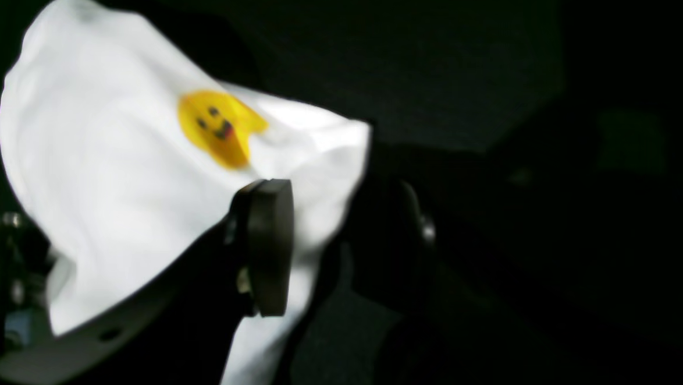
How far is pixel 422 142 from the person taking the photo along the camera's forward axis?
12.2cm

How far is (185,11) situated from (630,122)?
0.653 feet

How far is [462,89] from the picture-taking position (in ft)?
0.370

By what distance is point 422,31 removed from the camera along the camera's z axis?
11.6 centimetres

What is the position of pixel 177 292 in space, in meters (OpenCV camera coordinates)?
(-0.031, 0.019, 0.060)

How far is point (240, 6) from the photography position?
0.153m

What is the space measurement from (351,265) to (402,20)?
9.8 cm

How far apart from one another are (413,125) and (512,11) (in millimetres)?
47

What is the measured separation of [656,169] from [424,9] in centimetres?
8.8

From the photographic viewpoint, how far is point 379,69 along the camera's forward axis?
125mm

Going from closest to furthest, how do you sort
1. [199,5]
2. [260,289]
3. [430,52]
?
[260,289]
[430,52]
[199,5]

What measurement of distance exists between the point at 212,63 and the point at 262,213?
4.72 inches

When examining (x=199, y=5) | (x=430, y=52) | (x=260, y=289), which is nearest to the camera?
(x=260, y=289)

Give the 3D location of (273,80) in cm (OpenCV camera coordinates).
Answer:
(-3.1, -5.1, 14.7)

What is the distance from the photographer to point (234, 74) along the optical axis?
159 mm

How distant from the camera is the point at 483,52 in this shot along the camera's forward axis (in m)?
0.108

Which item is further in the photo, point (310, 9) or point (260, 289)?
point (310, 9)

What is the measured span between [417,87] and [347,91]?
29mm

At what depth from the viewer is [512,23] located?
4.07 inches

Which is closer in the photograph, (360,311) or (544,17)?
(544,17)

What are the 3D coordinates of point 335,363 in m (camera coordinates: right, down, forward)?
(-0.003, 0.079, 0.146)

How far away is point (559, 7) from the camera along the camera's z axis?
0.327 feet
